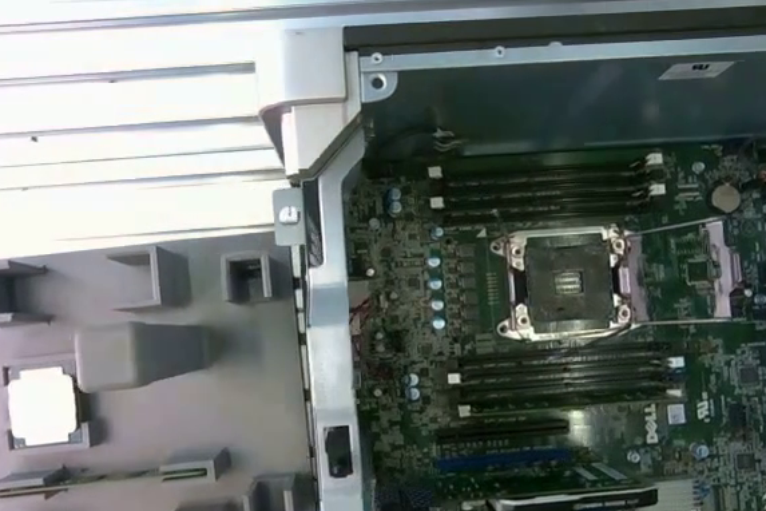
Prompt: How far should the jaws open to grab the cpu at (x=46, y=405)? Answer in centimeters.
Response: About 4.5 centimeters, judging by the image.

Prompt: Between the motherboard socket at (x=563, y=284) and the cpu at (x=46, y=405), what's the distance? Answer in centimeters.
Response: ~35.6 centimeters

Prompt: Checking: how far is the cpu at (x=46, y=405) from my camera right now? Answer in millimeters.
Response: Depth: 348 millimeters.

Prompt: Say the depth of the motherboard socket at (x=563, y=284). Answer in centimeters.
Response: Close to 35.9 centimeters.

